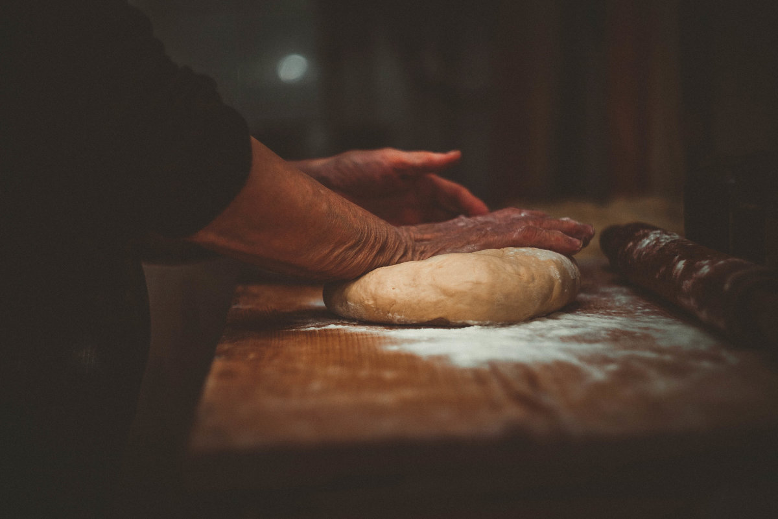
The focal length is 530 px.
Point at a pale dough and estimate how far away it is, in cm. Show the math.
Location: (461, 289)
Edges: (326, 300), (578, 277)
Size in the image = √((578 - 326)² + (300 - 277)²) = 253 px
Actual size ≈ 24.0 cm
Depth = focal length · actual size / size in the image = 530 · 24.0 / 253 = 50.3 cm
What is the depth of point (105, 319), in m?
0.48
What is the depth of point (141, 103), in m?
0.40
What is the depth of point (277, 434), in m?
0.32
